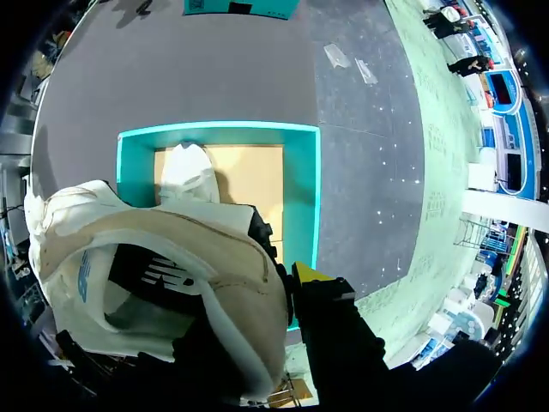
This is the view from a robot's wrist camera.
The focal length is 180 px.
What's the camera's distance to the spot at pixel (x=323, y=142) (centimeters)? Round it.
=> Roughly 41 centimeters
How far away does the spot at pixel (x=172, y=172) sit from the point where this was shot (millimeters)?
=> Roughly 274 millimeters
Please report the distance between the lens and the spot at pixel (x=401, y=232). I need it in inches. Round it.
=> Roughly 22 inches
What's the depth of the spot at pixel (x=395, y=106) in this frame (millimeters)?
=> Roughly 481 millimeters
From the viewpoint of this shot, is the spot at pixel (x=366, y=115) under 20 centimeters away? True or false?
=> False
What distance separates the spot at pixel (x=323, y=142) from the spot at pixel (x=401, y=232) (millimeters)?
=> Roughly 461 millimeters
